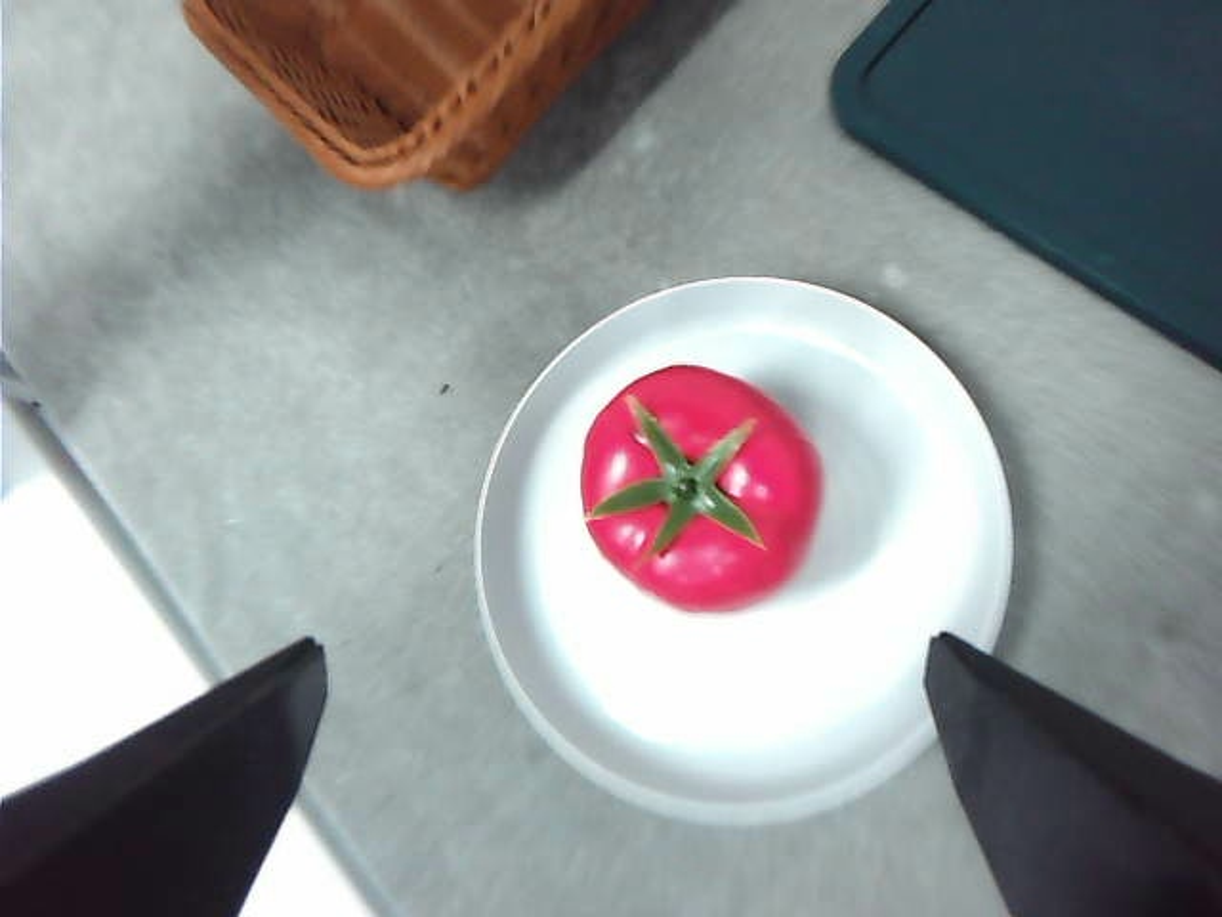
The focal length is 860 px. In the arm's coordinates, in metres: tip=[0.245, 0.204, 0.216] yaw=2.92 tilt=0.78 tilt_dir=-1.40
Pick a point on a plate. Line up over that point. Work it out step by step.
Plate: at (860, 688)
Spot straight below the gripper: (818, 719)
Gap right in the image ~ 0.014 m
Gap up in the image ~ 0.009 m
Image right, in the arm's axes = (cos(yaw), sin(yaw)) = (cos(2.92), sin(2.92)) = (-0.976, 0.220)
Image up, in the arm's axes = (-sin(yaw), cos(yaw)) = (-0.220, -0.976)
Move = gap right * image right + gap up * image up = 0.014 * (-0.976, 0.220) + 0.009 * (-0.220, -0.976) = (-0.016, -0.006) m
Target = tip + move = (0.245, 0.204) + (-0.016, -0.006) = (0.229, 0.198) m
Length of the move = sqrt((-0.016)**2 + (-0.006)**2) = 0.017 m
Lined up to begin with (within 0.02 m)? 0.017 < 0.02, so yes
